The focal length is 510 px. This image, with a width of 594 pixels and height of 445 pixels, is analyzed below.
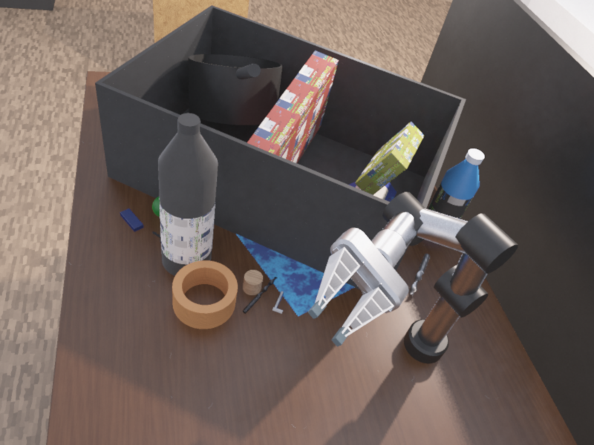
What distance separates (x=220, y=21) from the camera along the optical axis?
116.1 centimetres

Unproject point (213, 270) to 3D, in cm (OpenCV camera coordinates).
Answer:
(-14.3, 8.2, 87.1)

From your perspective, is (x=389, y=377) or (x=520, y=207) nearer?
(x=389, y=377)

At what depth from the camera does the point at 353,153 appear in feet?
4.02

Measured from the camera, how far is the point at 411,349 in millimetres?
860

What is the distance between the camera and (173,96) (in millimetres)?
1141

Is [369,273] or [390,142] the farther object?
[390,142]

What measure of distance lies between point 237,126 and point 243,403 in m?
0.68

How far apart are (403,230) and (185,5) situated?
2170mm

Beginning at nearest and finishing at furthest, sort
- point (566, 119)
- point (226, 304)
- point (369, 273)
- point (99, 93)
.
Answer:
point (369, 273) → point (226, 304) → point (99, 93) → point (566, 119)

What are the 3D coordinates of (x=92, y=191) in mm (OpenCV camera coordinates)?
(-404, -61, 1005)

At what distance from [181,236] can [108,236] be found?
0.20 meters

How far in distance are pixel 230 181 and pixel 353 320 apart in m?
0.42

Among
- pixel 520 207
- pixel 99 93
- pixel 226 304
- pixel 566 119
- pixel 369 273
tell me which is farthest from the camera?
pixel 520 207

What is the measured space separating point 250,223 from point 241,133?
0.33 metres

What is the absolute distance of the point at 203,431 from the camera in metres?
0.73

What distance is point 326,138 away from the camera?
49.07 inches

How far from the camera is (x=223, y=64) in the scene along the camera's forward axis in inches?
46.59

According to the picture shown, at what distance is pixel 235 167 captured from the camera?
877 mm

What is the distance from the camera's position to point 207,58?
1.15m

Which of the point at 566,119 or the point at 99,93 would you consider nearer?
the point at 99,93

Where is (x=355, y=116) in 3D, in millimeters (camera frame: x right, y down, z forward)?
(135, -246, 1177)

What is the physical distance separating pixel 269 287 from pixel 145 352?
0.24m
